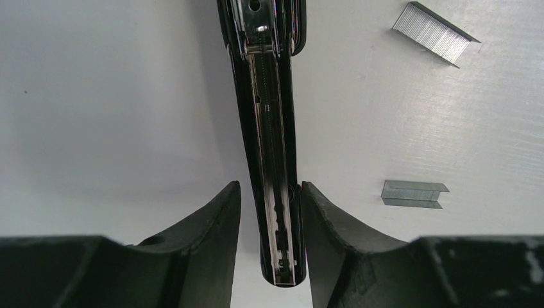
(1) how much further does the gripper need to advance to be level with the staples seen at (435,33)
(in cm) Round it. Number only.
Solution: 4
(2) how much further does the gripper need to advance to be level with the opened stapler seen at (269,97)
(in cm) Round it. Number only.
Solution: 1
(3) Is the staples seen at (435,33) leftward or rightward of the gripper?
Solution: right
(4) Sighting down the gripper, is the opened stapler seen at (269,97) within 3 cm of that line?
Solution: nope
